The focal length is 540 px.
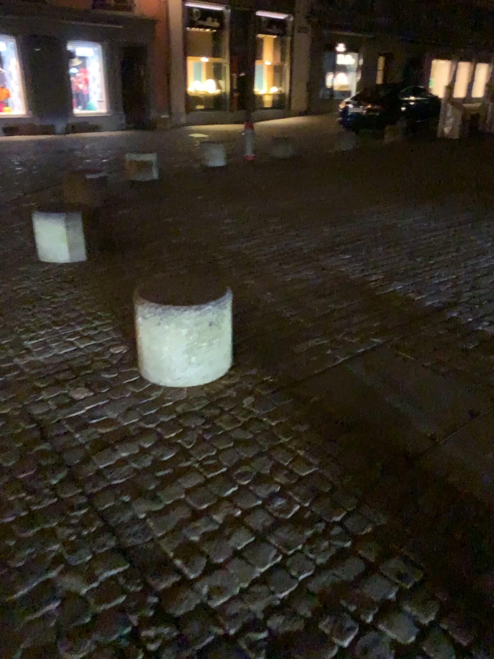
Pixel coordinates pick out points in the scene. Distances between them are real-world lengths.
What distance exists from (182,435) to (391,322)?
5.32ft

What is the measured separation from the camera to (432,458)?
2.12 meters

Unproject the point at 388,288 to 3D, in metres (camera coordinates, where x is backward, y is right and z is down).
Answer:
(-3.82, 1.01, -0.24)

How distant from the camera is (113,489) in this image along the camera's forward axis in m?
1.97

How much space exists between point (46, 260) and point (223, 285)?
1565mm

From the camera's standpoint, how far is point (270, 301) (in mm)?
3582

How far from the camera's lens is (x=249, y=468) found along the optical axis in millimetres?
2070

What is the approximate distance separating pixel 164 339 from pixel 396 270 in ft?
7.63

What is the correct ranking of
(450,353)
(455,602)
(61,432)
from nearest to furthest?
(455,602), (61,432), (450,353)

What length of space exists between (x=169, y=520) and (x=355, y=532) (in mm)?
619

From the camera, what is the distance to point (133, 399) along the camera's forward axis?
8.28 ft

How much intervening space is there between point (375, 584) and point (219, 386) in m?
1.24

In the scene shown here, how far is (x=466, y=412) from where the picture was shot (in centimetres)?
242

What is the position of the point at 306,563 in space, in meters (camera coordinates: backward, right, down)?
(-1.67, 0.19, 0.74)

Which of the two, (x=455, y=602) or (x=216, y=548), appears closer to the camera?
(x=455, y=602)

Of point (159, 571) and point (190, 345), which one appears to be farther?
point (190, 345)

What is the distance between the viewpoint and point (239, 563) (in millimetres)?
1670

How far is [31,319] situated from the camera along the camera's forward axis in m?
3.36

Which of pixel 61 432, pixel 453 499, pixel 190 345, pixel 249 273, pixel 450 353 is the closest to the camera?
pixel 453 499

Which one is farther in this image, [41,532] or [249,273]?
[249,273]

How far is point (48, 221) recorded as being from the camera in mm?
4340

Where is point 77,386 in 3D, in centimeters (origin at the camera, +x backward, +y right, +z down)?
(-262, -82, 31)

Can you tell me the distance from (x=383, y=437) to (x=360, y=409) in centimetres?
22
